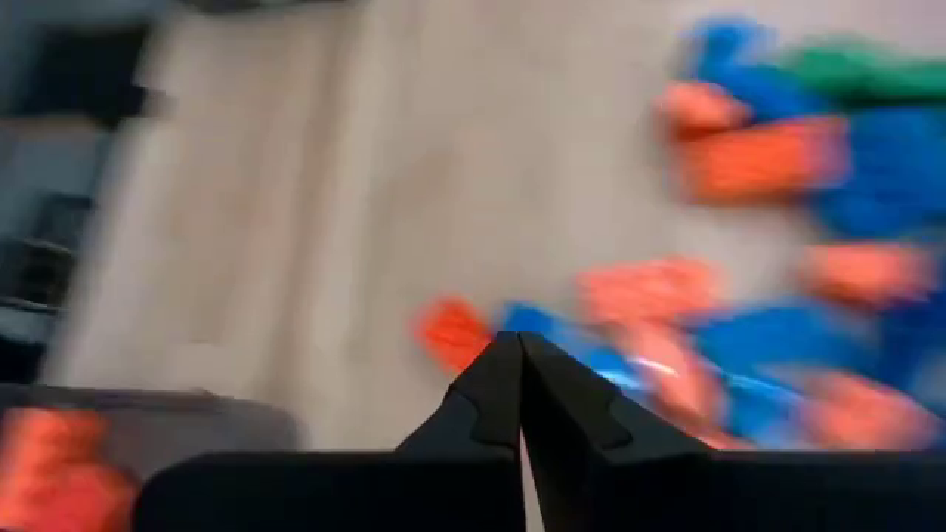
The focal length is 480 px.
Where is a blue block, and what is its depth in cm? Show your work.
Pixel: (526, 318)
Opposite edges: (504, 309), (643, 383)
Size in the image = √((643 − 504)² + (383 − 309)²) = 157 px
Real size ≈ 8.1 cm
Distance from the camera = focal length × real size / size in the image = 480 × 8.1 / 157 = 24.8 cm
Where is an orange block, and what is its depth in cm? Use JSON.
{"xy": [760, 163], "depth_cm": 25.8}
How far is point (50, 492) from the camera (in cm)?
27.4
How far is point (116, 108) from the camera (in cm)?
39.9
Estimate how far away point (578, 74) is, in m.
0.34
